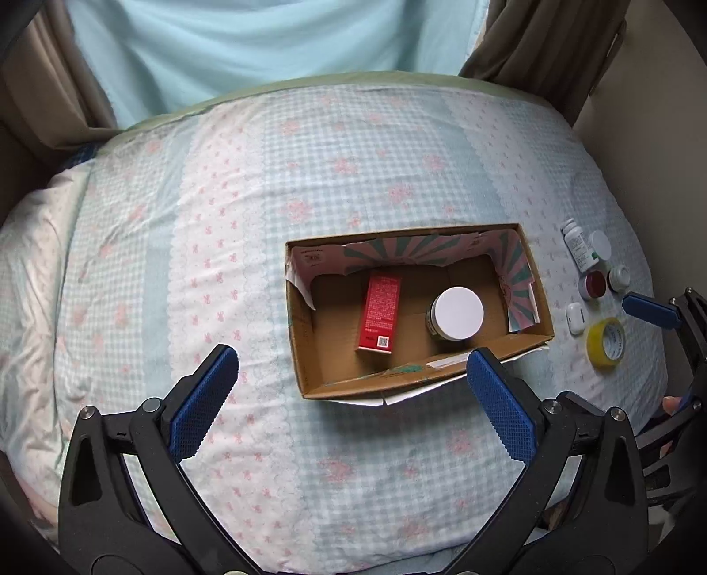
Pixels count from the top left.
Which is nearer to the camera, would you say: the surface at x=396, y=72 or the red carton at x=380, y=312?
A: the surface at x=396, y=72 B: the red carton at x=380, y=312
B: the red carton at x=380, y=312
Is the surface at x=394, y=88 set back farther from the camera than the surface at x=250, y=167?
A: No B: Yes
B: Yes
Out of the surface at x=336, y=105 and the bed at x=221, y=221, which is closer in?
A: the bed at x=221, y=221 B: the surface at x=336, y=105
A: the bed at x=221, y=221
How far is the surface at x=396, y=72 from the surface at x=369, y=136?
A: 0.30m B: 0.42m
A: 0.30m
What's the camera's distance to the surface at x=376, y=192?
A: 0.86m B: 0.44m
B: 0.44m
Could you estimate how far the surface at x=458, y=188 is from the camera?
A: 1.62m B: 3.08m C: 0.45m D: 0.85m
C: 0.45m
